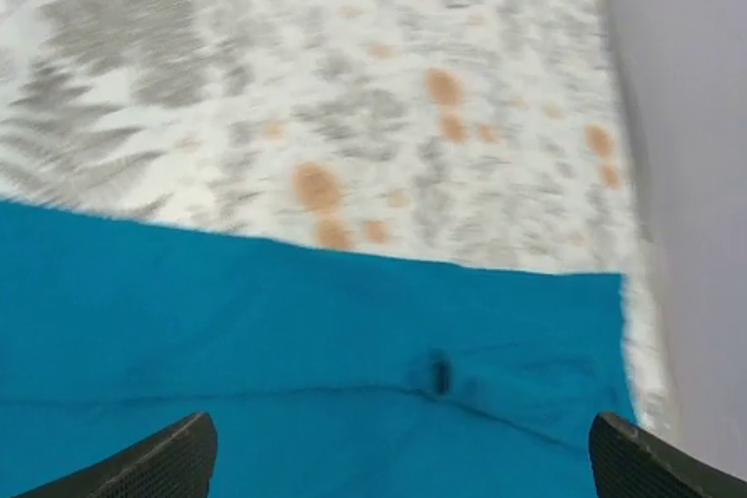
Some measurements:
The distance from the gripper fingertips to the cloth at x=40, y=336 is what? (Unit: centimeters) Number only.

28.8

